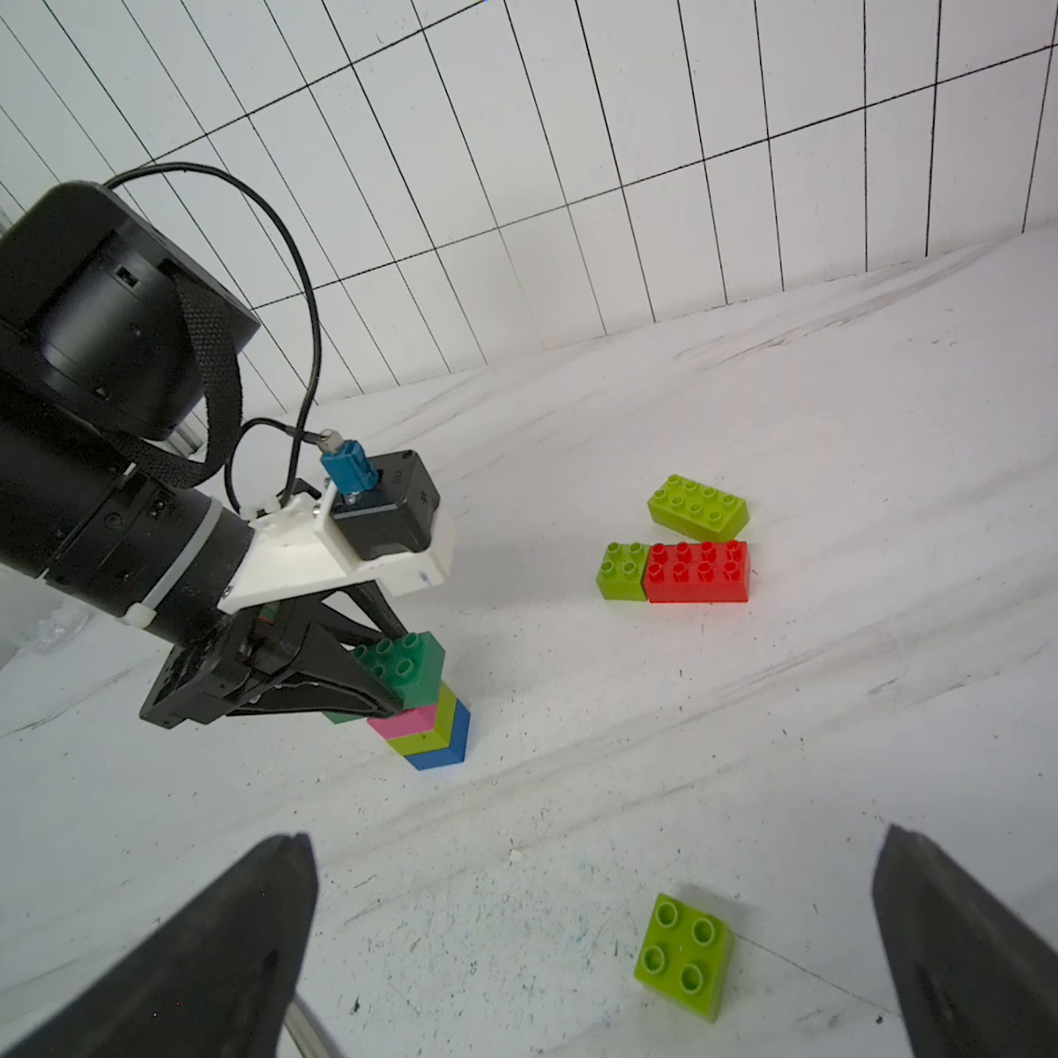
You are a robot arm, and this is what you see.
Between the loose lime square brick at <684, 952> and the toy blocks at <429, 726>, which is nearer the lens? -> the loose lime square brick
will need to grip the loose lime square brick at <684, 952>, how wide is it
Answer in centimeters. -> 3.5 centimeters
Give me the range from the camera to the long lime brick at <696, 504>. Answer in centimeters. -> 41.2 centimeters
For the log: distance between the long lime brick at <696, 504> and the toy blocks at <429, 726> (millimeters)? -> 217 millimeters
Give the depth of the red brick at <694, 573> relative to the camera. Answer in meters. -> 0.374 meters
